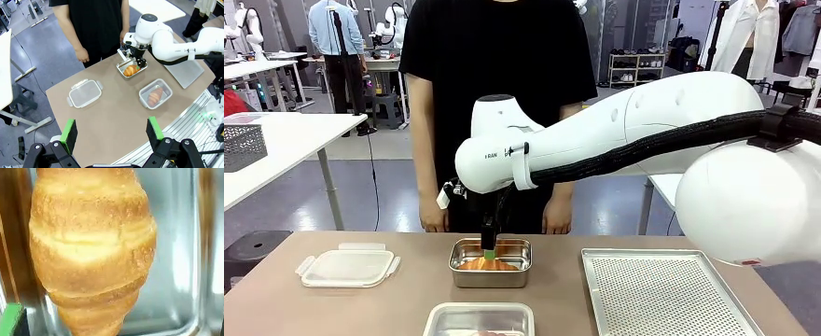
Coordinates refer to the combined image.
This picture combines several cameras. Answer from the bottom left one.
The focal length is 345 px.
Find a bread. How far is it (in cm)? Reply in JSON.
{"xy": [93, 239], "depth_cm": 16.0}
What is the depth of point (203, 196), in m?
0.20
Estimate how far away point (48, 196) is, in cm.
16.2
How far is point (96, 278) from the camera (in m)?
0.17
